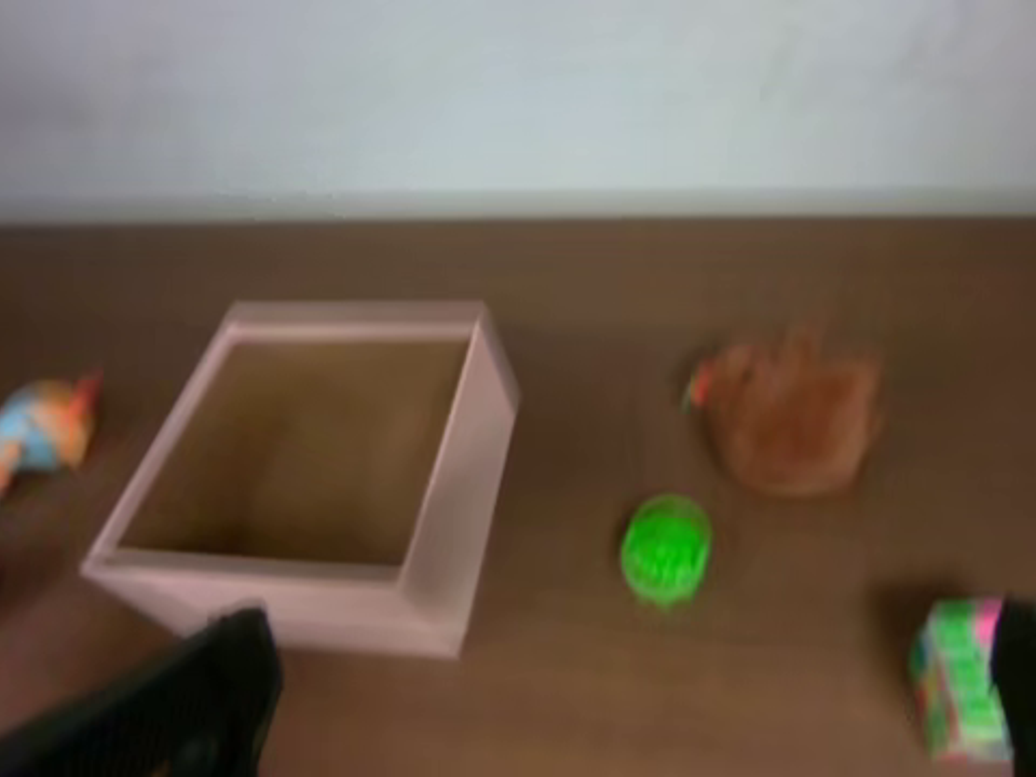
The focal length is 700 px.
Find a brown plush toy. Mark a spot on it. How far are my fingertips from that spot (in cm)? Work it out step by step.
Where the fingertips would meet: pixel (613, 643), depth ~ 9.5 cm
Brown plush toy: pixel (786, 398), depth ~ 43.0 cm
Forward = object depth - fingertip depth = 43.0 - 9.5 = 33.5 cm
Right of the fingertips ~ 10.5 cm
Down from the fingertips ~ -2.7 cm
Distance = sqrt(forward**2 + right**2 + down**2) = sqrt(33.5**2 + 10.5**2 + (-2.7)**2) = 35.2 cm
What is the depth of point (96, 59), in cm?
63.1
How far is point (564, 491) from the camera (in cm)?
49.2
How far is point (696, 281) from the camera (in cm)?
60.5
